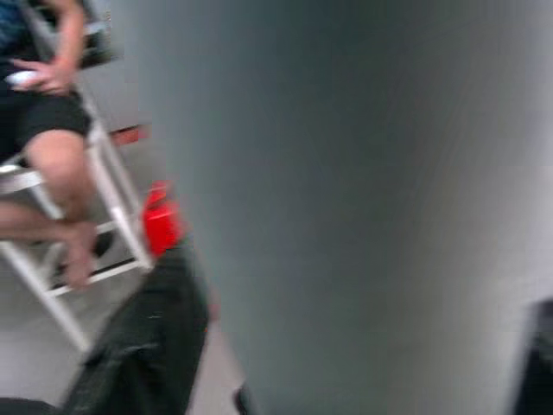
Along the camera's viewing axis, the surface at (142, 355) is 0.062 meters out.
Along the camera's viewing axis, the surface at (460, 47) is 0.062 meters out.
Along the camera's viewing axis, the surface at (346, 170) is 0.070 meters out.
